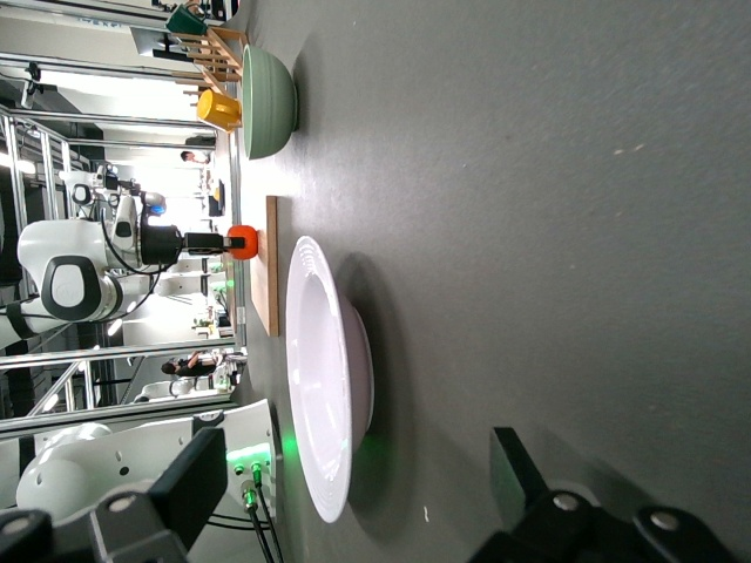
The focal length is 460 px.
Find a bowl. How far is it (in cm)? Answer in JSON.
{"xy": [330, 364], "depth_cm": 40.0}
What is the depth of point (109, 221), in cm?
71.9
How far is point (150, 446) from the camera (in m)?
0.773
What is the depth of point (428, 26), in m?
0.230
